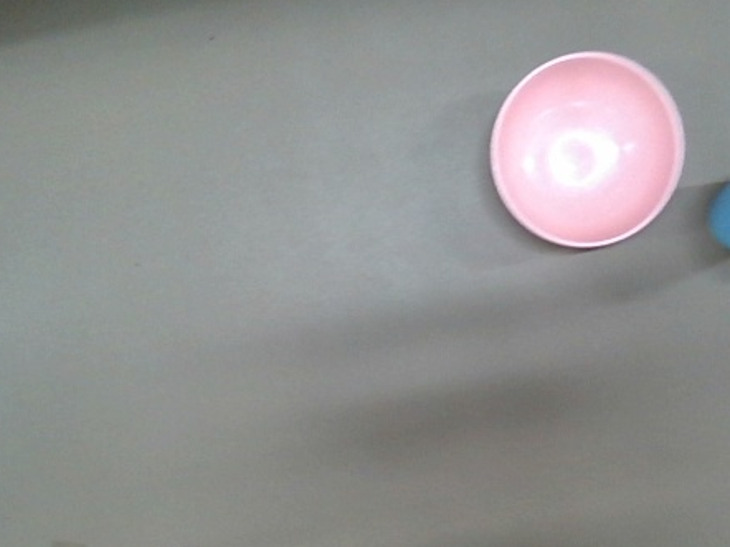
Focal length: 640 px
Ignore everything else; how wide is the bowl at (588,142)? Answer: I'd put it at 13.7 centimetres.
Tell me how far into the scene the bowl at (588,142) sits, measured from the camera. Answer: Roughly 49.2 centimetres from the viewpoint.
